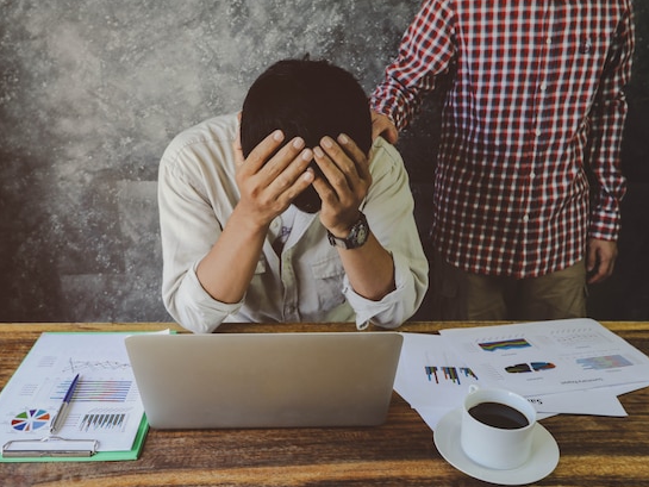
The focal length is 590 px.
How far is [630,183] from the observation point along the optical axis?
215 centimetres

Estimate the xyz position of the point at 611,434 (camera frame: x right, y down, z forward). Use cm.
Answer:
(44, 29, 92)

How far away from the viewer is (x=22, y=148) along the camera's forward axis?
6.82 ft

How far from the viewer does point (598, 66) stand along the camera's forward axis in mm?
1719

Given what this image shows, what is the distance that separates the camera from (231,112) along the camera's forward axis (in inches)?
80.9

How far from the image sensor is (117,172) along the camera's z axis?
210cm

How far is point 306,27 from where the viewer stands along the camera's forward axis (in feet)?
6.39

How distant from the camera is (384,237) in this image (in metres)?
1.36

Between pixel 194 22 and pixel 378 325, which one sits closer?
pixel 378 325

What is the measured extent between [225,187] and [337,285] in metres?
0.37

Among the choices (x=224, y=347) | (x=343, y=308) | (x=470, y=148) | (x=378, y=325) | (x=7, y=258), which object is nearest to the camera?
(x=224, y=347)

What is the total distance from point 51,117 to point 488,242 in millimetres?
1553

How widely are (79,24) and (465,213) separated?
4.66 ft

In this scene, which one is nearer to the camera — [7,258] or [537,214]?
[537,214]

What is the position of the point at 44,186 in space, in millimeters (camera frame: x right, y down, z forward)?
(-1028, -210, 2124)

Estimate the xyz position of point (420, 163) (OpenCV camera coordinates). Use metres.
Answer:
(0.34, -0.29, 2.10)

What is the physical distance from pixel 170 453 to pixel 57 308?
1668 millimetres

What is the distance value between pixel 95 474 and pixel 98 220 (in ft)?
4.93

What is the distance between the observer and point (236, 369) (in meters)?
0.84

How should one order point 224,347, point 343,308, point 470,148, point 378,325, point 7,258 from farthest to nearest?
point 7,258 > point 470,148 > point 343,308 > point 378,325 > point 224,347

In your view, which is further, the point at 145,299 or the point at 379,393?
the point at 145,299

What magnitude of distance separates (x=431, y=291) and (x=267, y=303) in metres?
0.92

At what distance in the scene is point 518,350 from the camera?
115 cm
